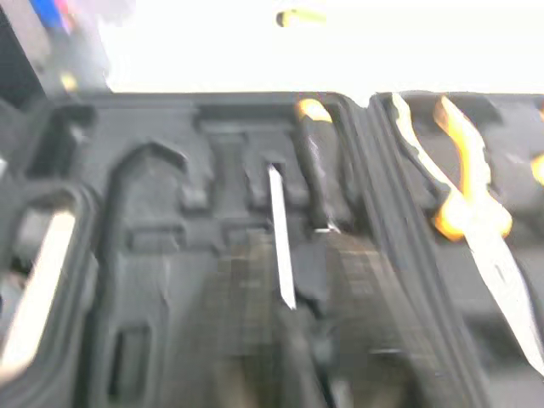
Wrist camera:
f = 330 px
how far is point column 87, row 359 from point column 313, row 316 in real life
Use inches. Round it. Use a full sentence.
The distance separating point column 313, row 316 and point column 87, row 359 is roughly 4 inches.

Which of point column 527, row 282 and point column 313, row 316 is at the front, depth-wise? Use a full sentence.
Measured from the camera, the closer of point column 527, row 282 and point column 313, row 316 is point column 313, row 316.

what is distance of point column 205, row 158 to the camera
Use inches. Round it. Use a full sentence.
The camera is separated from point column 205, row 158 by 7 inches.

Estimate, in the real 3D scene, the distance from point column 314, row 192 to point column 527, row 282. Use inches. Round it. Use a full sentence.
Measured point to point, point column 314, row 192 and point column 527, row 282 are 4 inches apart.

